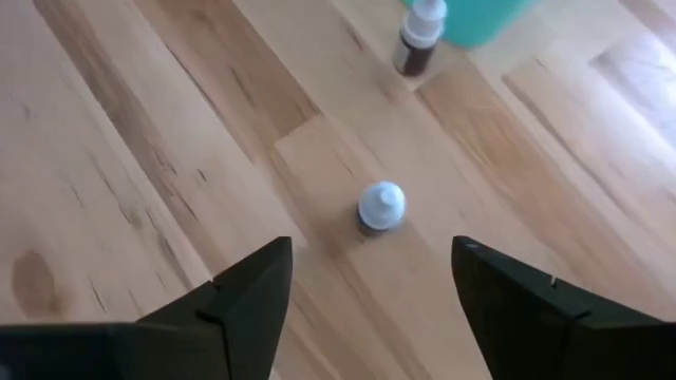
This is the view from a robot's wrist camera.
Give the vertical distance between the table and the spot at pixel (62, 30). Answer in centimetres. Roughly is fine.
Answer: 0 cm
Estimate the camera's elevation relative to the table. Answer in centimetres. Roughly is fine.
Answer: 16 cm
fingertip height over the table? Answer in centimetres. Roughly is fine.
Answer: 5 cm
